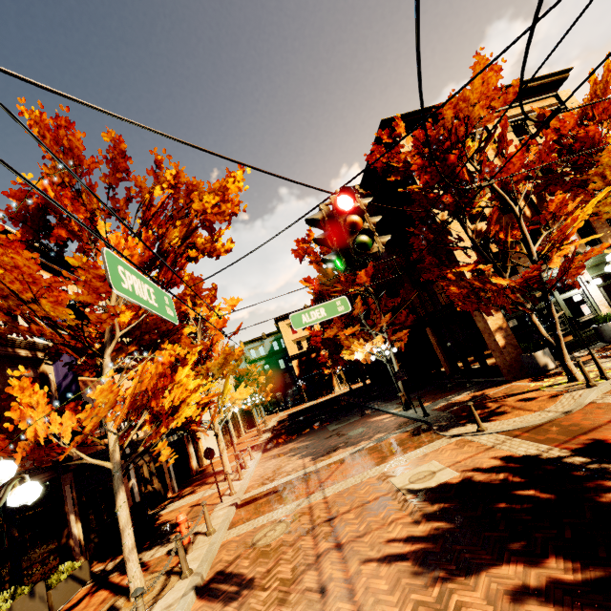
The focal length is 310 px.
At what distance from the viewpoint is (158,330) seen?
31.7 ft

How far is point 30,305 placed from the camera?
6621mm

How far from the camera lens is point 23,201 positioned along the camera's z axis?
23.6 feet

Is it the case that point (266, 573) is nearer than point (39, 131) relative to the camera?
Yes

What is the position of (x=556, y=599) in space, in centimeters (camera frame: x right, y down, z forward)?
(280, 328, 341)

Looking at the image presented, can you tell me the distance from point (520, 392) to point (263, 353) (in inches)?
2162

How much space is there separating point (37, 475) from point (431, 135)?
1662cm

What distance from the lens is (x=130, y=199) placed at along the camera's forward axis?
316 inches

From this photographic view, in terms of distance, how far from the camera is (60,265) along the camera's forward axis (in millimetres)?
13711

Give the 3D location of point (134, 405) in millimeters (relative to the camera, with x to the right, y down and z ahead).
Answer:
(-3845, 2239, 6855)

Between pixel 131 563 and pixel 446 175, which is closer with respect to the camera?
pixel 131 563

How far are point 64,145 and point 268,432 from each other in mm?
25425

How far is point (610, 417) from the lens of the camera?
702cm

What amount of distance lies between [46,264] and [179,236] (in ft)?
25.5

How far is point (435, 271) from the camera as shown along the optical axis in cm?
1185

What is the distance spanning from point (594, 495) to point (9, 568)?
1248cm

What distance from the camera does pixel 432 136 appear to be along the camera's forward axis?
11.1m

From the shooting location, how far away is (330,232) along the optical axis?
3814 mm

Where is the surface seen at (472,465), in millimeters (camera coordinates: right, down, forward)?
(3964, 3805, 7270)

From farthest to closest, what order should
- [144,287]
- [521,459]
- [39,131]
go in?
[39,131] → [521,459] → [144,287]

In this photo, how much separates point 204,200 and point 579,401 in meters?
12.1

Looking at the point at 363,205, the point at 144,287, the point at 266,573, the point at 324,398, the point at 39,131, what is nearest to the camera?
the point at 144,287

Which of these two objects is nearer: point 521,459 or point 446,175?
point 521,459
